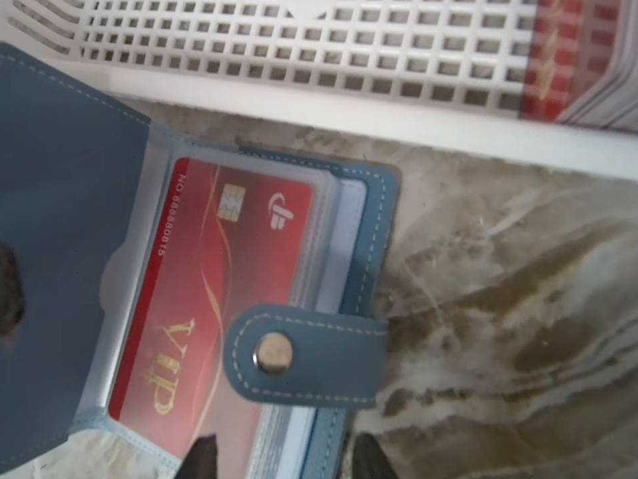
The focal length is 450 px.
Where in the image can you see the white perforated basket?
(346, 121)

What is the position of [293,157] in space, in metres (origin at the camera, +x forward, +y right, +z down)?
(0.149, -0.009, -0.026)

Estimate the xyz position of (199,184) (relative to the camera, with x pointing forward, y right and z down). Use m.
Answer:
(0.152, -0.042, -0.018)

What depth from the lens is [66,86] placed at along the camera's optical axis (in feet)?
0.377

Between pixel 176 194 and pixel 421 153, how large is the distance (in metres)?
0.083

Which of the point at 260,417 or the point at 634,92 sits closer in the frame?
the point at 634,92

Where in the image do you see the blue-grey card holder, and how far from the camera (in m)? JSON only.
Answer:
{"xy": [39, 193], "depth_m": 0.117}

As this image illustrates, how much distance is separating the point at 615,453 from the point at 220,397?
0.341 feet

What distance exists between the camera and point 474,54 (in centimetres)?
13.5

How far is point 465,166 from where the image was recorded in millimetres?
135

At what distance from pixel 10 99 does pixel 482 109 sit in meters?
0.127

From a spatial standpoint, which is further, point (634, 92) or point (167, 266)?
point (167, 266)

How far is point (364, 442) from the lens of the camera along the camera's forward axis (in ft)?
0.306

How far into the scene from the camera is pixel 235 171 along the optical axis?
147 millimetres

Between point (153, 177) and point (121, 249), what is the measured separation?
2.6 centimetres

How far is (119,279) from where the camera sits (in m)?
0.153

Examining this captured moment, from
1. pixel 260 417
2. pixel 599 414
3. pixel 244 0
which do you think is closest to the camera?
pixel 599 414

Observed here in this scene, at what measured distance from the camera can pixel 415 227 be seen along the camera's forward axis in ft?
0.453

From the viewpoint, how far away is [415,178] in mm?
140
